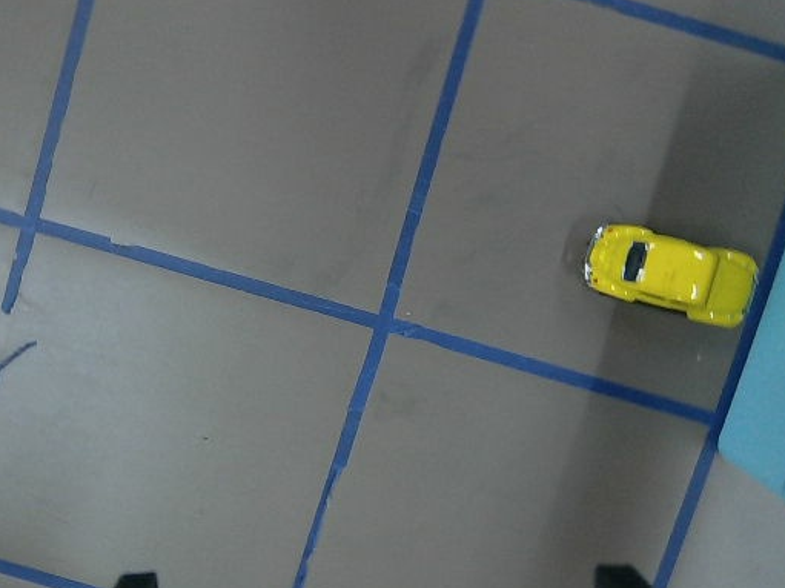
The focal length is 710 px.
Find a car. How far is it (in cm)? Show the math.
Location: (635, 264)
Edge pixels: (587, 253), (751, 295)
Apparent size = √((751 - 587)² + (295 - 253)²) = 169 px
Actual size ≈ 10.7 cm
Distance = focal length · actual size / apparent size = 710 · 10.7 / 169 = 45.0 cm
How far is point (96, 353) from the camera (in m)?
0.486
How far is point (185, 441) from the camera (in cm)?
49.1
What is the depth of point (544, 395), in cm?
48.6
